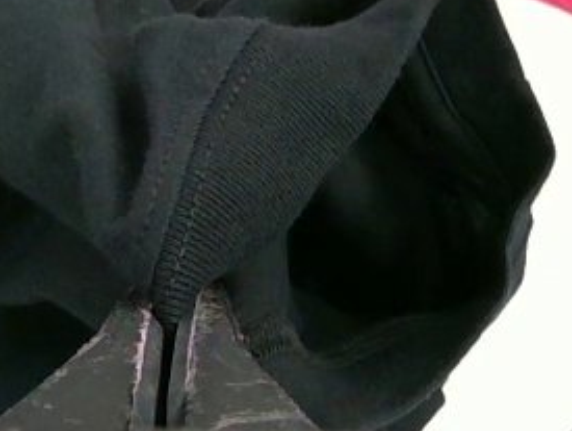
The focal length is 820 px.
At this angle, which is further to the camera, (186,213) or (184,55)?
(184,55)

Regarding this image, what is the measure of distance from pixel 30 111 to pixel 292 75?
6.1 cm

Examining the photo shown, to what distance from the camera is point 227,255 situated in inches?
5.21

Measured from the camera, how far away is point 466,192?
8.73 inches

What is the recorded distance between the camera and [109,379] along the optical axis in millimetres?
95

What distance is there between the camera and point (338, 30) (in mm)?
155

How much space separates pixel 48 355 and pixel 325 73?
152 millimetres

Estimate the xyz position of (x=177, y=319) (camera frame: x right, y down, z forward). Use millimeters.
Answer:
(-16, 15, 121)

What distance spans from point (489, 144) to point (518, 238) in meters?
0.027

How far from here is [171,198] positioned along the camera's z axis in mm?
127

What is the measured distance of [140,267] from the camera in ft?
0.414

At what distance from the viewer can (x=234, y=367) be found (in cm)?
10.1

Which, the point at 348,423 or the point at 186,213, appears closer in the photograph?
the point at 186,213

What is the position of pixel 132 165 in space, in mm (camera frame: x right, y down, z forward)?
(-27, -9, 143)

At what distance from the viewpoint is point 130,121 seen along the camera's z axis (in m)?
0.151

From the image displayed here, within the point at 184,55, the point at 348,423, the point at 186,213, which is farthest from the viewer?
the point at 348,423

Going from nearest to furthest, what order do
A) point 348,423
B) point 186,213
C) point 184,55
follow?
point 186,213 < point 184,55 < point 348,423

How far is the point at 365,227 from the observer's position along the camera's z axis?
0.221 metres

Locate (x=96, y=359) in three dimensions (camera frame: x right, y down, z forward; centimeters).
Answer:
(-2.4, 1.8, 10.2)

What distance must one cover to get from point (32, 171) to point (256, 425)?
0.340 feet

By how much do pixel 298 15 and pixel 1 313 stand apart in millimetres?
136

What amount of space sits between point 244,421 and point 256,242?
0.183 ft
